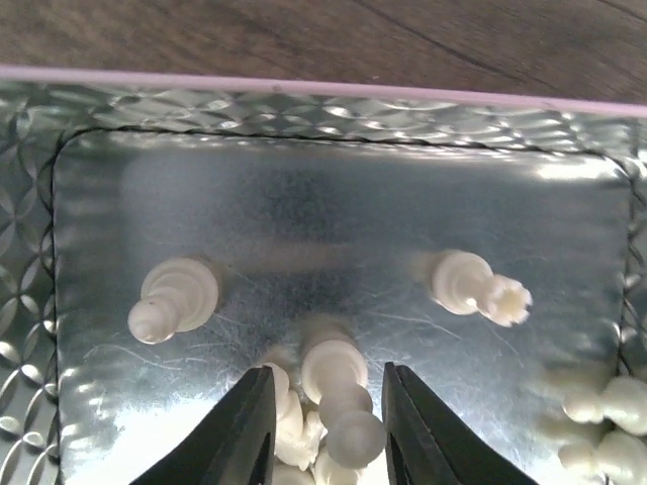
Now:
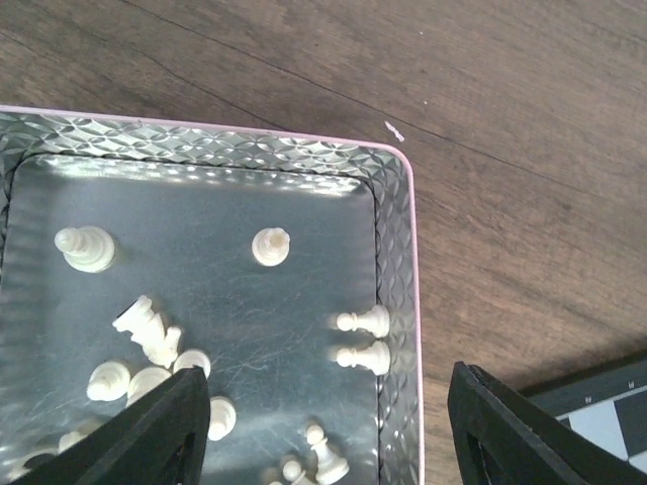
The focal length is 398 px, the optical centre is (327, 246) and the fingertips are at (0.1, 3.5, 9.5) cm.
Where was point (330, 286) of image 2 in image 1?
[547, 340]
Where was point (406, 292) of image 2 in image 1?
out of view
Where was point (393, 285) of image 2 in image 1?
out of view
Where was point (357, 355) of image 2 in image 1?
[597, 459]
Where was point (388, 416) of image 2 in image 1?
out of view
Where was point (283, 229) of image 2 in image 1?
[481, 253]
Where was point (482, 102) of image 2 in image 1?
out of view
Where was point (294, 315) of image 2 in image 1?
[490, 385]
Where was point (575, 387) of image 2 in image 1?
out of view
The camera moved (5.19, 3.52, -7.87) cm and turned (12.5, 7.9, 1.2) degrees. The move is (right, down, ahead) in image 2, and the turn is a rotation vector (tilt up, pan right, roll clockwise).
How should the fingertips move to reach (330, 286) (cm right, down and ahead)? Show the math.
In image 1: (547, 340)
Lens distortion: small
Corrected for the turn = (547, 340) rotated by (-12.5, -7.9, -1.2) degrees = (496, 424)
Disparity in x = 496 - 330 = 166 px
Pixels from centre = 496 - 327 = 169 px
Depth = (focal length · move right - pixels from centre · move ahead) / disparity = (398 · 5.19 - 169 · (-7.87)) / 166 = (2065.62 - (-1330.03)) / 166 = 3395.65 / 166 = 20.5 cm
Right of the camera = (x - centre x) · depth / focal length = (330 - 327) · 20.5 / 398 = 0.2 cm
Down from the camera = (y - centre y) · depth / focal length = (286 - 246) · 20.5 / 398 = 2.1 cm
From the fingertips = (right, down, depth) - fingertips = (0.2, 2.1, 20.5) - (0.1, 3.5, 9.5) = (0.1, -1.4, 11.0) cm
Between the fingers? no
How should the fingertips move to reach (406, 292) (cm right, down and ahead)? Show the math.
In image 1: out of view, so can't triangulate
Estimated depth ≈ 17.3 cm
Right of the camera = (x - centre x) · depth / focal length = (406 - 327) · 17.3 / 398 = 3.4 cm
Down from the camera = (y - centre y) · depth / focal length = (292 - 246) · 17.3 / 398 = 2.0 cm
From the fingertips = (right, down, depth) - fingertips = (3.4, 2.0, 17.3) - (0.1, 3.5, 9.5) = (3.3, -1.5, 7.8) cm
Between the fingers? no
